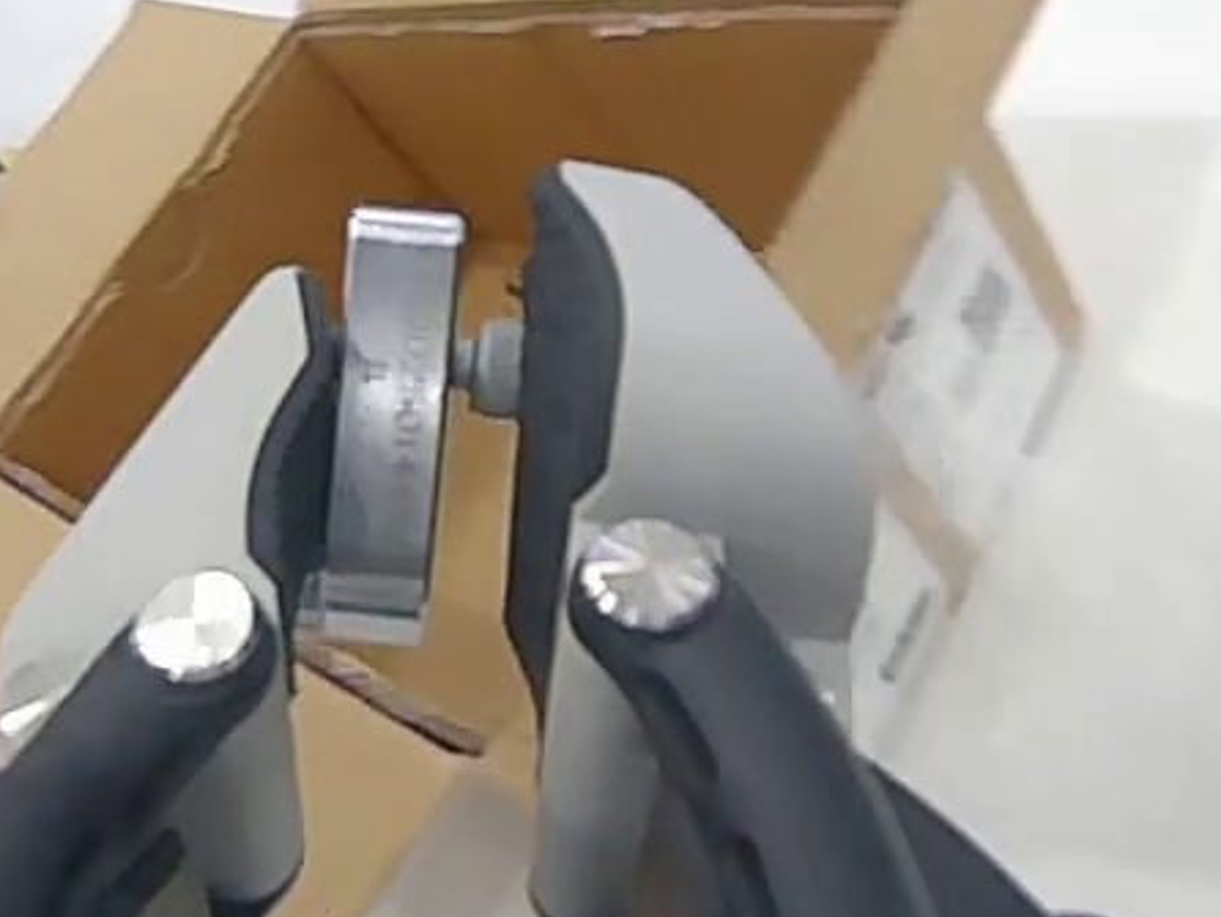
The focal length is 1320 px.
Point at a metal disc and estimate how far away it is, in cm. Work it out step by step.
Pixel: (384, 494)
Edges: (362, 641), (412, 209)
Span in pixels = sqrt((412 - 362)^2 + (641 - 209)^2) = 435 px
True span: about 4.1 cm
Depth = focal length * true span / span in pixels = 1320 * 4.1 / 435 = 12.4 cm
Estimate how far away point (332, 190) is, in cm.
59.9
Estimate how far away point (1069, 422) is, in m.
0.43
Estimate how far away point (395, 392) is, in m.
0.12
